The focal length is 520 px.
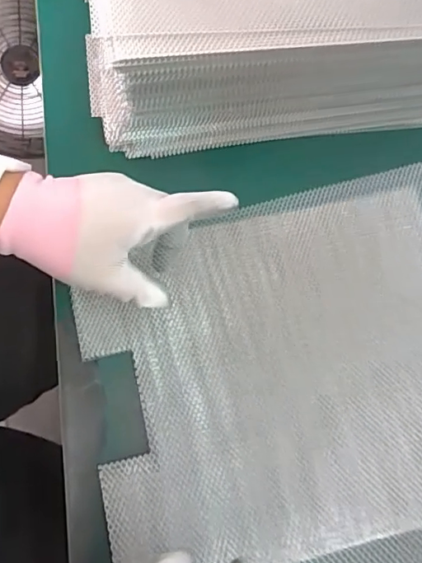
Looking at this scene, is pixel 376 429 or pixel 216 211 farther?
pixel 376 429

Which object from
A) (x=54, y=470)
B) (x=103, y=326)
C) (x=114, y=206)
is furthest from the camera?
(x=54, y=470)

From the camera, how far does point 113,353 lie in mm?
442

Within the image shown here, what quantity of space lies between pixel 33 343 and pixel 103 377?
16.2cm

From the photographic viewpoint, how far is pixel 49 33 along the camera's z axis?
0.485 metres

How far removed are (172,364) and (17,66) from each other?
0.738 meters

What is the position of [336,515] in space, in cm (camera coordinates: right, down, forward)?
(8.1, 15.3, 43.4)

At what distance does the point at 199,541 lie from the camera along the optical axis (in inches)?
16.46

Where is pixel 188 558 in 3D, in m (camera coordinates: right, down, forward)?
(-0.019, 0.158, 0.364)

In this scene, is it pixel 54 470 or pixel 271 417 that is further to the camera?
pixel 54 470

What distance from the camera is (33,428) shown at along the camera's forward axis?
26.76 inches

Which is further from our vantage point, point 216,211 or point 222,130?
point 222,130

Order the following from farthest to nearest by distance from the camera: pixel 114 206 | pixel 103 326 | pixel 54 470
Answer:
pixel 54 470
pixel 103 326
pixel 114 206

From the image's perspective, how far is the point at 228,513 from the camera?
43.1 cm

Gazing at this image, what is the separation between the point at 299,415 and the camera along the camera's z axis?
0.461 meters

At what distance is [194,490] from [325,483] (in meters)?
0.095

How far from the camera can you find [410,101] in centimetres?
50.1

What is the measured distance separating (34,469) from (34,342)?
153 mm

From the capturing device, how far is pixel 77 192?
35.7 cm

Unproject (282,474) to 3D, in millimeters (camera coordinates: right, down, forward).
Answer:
(47, 133, 445)

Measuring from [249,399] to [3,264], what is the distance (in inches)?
10.99

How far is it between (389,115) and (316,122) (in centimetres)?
7.5

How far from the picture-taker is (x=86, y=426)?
0.434 meters
